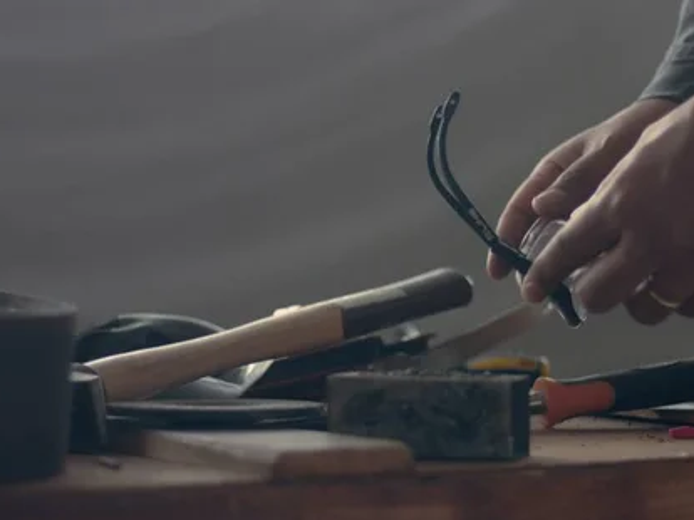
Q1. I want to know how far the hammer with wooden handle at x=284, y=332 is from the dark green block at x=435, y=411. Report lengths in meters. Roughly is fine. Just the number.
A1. 0.2

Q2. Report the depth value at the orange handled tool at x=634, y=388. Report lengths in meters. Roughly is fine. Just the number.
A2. 1.3

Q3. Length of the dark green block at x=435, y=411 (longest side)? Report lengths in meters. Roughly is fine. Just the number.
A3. 0.1

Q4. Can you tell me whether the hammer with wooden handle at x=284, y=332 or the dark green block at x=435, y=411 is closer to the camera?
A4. dark green block

